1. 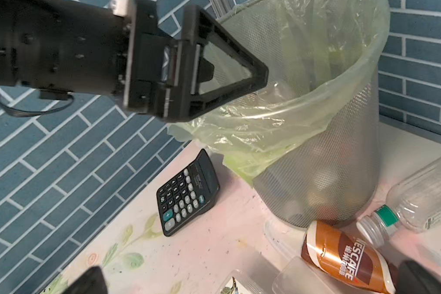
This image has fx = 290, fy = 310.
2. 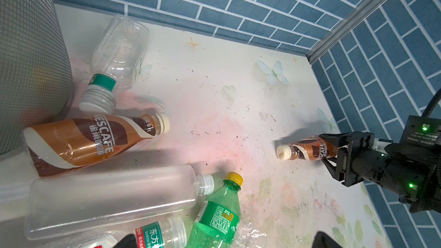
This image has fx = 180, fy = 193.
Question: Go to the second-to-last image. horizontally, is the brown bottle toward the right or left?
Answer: Right.

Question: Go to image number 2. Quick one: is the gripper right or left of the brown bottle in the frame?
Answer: Left.

